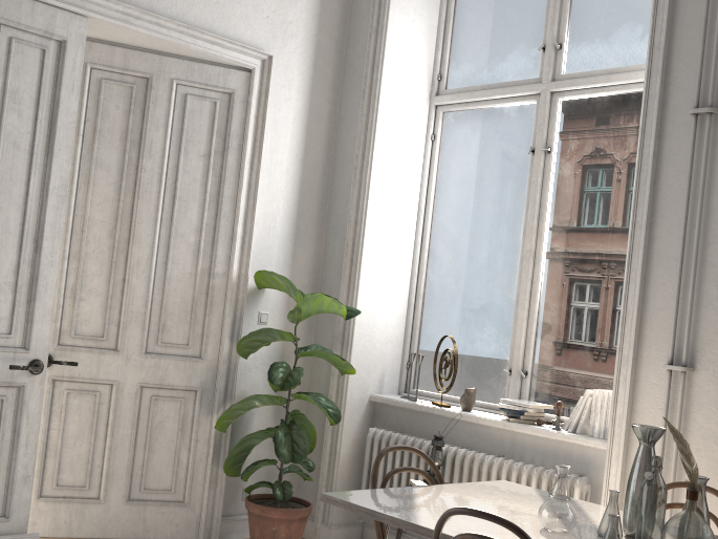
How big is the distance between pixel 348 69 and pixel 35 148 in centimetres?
219

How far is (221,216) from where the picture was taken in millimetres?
5482

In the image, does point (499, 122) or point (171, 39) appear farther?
point (499, 122)

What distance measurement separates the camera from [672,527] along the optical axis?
9.43ft

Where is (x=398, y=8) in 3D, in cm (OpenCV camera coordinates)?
(25, -163, 587)

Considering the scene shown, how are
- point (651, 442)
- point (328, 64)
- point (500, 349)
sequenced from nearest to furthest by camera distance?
1. point (651, 442)
2. point (500, 349)
3. point (328, 64)

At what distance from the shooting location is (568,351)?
522 cm

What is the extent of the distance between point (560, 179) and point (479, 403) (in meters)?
1.40

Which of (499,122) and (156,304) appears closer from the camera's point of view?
(156,304)

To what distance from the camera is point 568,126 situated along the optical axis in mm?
5394

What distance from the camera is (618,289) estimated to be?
5048 mm

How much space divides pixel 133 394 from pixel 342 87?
236 centimetres

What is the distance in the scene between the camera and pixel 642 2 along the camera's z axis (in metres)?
5.15

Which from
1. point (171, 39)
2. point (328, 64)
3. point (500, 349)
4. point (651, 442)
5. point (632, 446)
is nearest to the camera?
point (651, 442)

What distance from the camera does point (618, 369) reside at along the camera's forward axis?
14.5ft

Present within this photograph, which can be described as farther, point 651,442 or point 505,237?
point 505,237

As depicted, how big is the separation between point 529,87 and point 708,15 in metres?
1.39

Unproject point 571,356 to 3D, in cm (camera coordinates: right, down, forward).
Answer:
(118, 48, 521)

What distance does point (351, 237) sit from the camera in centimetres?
579

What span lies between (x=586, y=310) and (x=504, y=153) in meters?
1.13

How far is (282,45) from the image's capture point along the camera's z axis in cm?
570

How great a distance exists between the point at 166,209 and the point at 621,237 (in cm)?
256

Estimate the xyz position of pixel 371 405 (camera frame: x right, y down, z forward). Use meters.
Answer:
(0.08, 0.86, 5.86)
